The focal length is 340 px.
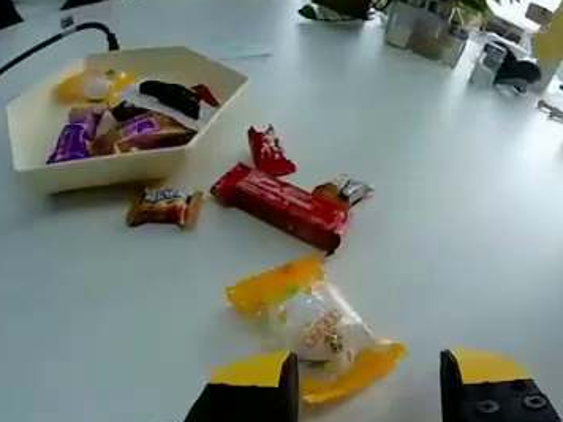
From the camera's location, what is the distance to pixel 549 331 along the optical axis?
0.484 feet

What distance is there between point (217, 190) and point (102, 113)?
0.128m

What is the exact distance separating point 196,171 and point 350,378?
16.1 cm

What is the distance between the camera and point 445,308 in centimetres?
16.1

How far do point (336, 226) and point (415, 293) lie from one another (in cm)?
5.7

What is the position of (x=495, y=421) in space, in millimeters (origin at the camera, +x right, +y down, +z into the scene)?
(47, 52, 55)

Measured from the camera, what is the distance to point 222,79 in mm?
280

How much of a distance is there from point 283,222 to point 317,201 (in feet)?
0.076

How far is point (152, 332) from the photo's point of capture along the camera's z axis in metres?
0.137

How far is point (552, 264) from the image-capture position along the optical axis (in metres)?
0.192

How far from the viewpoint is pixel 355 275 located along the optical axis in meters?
0.174

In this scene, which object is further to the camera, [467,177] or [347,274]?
[467,177]

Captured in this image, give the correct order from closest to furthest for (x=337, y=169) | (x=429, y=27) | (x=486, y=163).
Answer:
(x=337, y=169) < (x=486, y=163) < (x=429, y=27)

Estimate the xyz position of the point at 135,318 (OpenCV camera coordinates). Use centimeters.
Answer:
(-7.2, 4.9, 14.1)

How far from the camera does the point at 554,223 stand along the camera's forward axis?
23.2cm

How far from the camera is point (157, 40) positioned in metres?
0.422

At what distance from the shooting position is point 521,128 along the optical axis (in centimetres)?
40.2

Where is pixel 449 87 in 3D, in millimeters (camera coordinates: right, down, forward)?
(266, -207, 467)

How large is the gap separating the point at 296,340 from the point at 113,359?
84 mm

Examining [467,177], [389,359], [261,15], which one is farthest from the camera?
[261,15]

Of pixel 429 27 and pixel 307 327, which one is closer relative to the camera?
pixel 307 327

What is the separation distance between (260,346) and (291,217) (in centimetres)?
7.4

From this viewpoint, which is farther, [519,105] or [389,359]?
[519,105]
